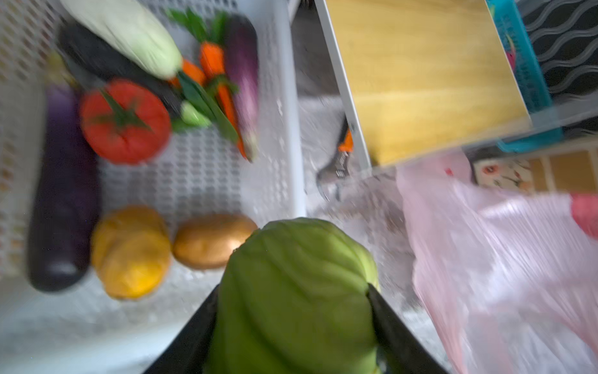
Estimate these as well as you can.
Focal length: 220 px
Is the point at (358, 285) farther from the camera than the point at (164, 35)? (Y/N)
N.

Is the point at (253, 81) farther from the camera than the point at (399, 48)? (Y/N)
Y.

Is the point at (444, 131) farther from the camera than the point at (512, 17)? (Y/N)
N.

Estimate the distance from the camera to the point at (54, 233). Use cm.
18.1 centimeters.

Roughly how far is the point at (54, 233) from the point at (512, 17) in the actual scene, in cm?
86.6 centimeters.

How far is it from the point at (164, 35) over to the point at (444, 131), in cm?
30.3 centimeters.

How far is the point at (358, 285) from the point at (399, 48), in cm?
22.4 centimeters.

